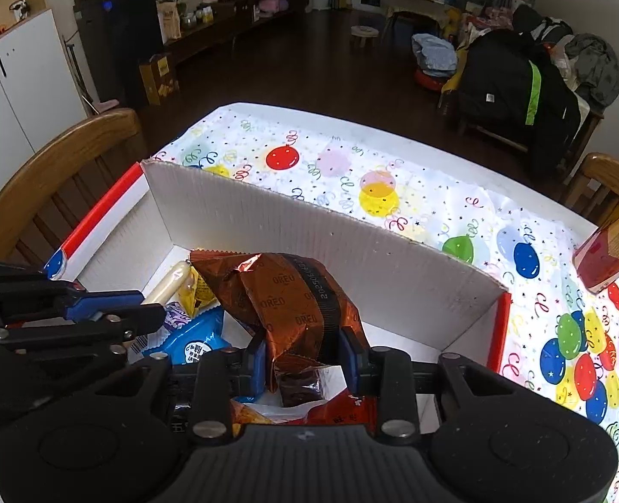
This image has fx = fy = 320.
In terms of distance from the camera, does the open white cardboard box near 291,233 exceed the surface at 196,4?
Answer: No.
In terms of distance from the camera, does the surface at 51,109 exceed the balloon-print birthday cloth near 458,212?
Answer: Yes.
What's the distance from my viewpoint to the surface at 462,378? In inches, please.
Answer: Roughly 2.9 in.
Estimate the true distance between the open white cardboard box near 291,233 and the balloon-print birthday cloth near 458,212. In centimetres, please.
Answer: Roughly 22.2 cm.
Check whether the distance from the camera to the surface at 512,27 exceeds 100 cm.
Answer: Yes.
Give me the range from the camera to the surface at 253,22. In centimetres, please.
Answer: Roughly 252.8 cm.
